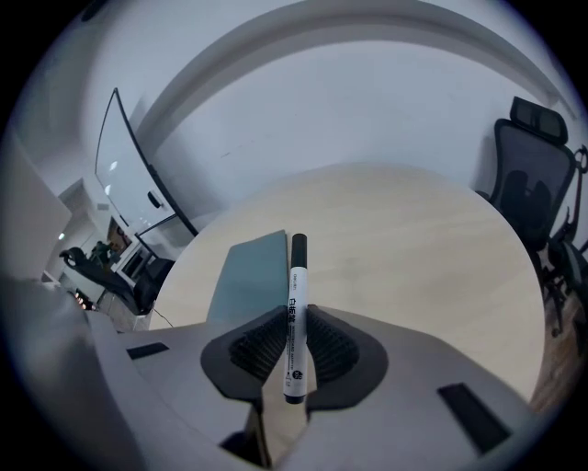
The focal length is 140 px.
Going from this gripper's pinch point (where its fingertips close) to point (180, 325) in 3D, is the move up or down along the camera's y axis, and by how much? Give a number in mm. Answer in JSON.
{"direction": "down", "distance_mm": 139}

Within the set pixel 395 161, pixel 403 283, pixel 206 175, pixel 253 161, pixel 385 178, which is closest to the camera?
pixel 403 283

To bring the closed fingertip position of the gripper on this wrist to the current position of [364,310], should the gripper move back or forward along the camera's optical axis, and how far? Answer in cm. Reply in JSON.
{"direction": "forward", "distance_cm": 4.9}

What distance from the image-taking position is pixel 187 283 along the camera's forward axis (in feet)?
1.025

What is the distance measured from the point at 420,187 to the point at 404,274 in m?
0.309

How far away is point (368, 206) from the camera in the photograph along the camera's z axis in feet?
1.031

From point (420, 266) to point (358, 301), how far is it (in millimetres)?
111

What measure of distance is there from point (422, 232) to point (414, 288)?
0.121 metres

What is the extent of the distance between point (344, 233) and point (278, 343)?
231 mm

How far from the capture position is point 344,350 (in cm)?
6.2

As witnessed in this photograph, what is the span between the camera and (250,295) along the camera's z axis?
0.733ft

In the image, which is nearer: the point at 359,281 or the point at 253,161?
the point at 359,281

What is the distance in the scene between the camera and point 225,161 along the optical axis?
78.6 centimetres

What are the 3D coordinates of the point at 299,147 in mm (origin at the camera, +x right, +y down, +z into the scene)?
(18, -465, 667)

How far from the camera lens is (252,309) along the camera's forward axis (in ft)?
0.660

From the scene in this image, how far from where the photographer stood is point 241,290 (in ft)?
0.785

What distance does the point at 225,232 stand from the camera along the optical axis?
0.466 m

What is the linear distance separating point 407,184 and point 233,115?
887mm

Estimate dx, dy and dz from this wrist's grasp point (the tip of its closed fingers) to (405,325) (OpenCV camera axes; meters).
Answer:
(0.137, 0.053, 0.015)

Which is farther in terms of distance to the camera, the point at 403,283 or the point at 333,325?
the point at 403,283

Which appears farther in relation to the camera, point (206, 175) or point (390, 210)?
point (206, 175)

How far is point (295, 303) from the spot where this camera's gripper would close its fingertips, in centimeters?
0.8

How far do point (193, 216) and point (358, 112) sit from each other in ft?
5.054

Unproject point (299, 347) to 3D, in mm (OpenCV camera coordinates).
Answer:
(3, 93, 97)

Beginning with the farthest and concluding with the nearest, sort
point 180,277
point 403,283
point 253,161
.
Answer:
point 253,161 > point 180,277 > point 403,283

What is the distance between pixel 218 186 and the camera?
3.023ft

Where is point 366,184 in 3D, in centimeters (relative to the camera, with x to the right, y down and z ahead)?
(22.6, -16.2, 40.4)
